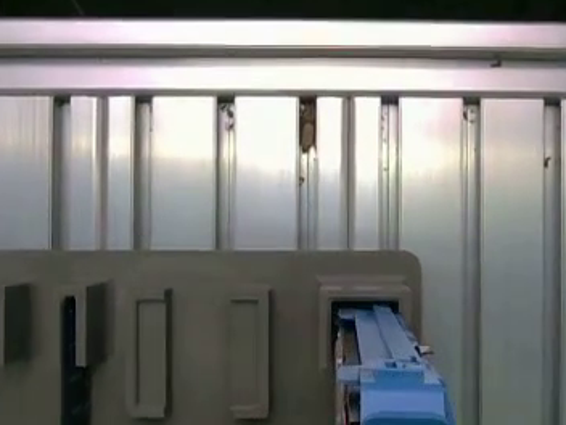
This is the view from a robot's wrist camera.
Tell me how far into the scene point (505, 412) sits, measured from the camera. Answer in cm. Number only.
30
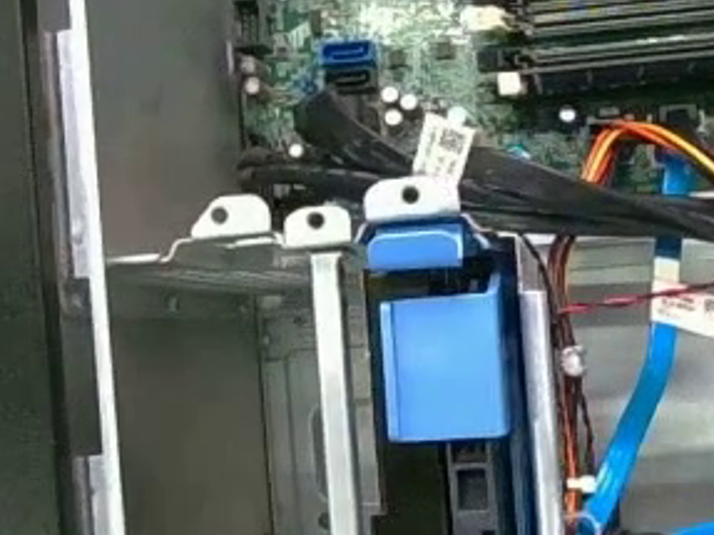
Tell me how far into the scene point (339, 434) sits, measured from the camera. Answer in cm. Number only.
19
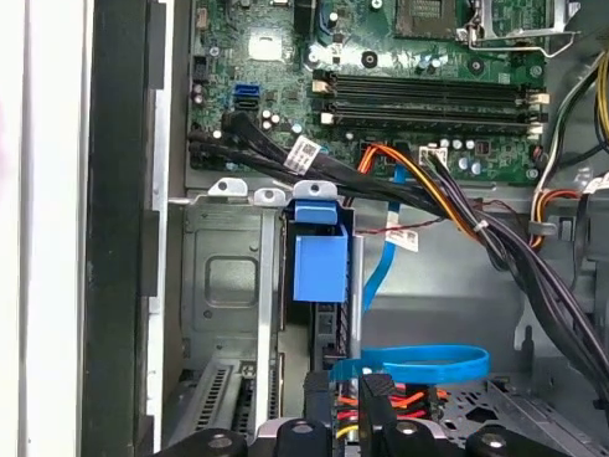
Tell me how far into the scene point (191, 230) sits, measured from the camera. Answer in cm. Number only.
35
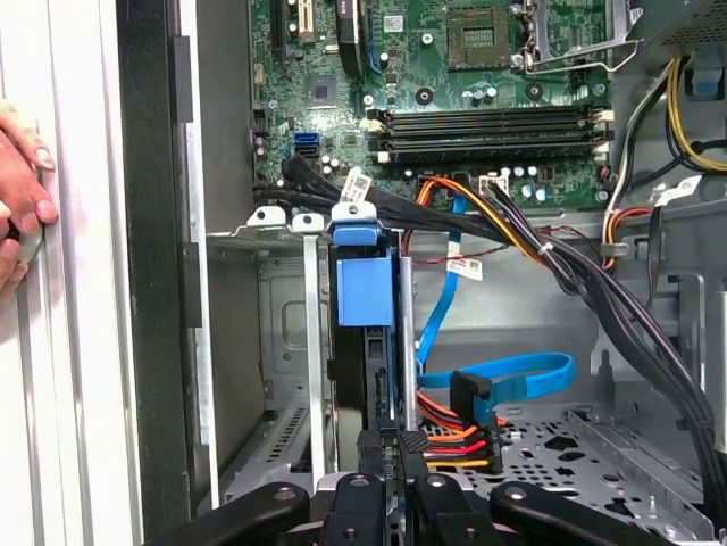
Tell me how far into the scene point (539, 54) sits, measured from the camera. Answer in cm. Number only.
30
